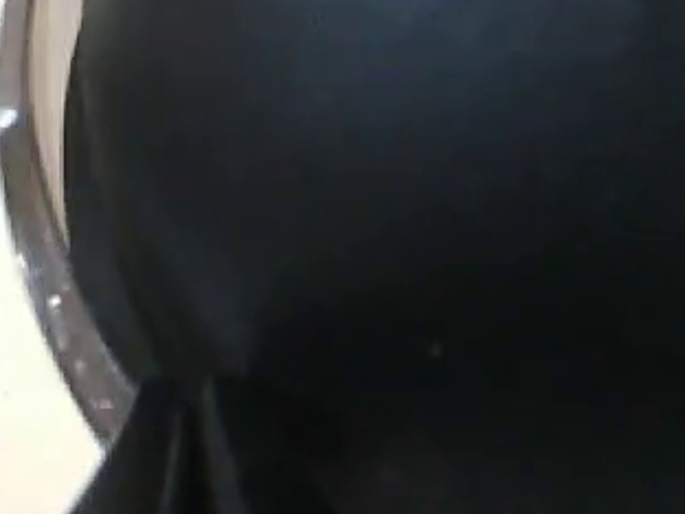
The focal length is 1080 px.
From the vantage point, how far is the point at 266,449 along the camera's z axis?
0.328ft

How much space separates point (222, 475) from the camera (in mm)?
96

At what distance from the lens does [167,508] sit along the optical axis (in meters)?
0.090

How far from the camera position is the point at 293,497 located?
0.302 ft

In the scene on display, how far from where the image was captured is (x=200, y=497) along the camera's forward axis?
9.9 centimetres
